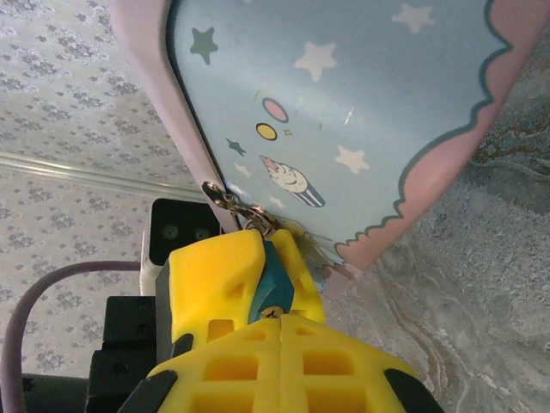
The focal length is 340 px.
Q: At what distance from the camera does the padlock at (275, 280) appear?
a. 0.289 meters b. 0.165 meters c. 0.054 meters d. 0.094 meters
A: d.
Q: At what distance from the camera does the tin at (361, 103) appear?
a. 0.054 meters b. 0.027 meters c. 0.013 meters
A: a.
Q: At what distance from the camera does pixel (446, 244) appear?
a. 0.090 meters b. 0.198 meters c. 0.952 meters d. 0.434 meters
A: b.
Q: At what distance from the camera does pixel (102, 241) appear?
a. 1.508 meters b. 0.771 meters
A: b.
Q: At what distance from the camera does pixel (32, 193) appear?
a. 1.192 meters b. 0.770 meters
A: b.
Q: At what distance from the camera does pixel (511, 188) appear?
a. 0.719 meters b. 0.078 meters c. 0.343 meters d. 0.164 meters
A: d.
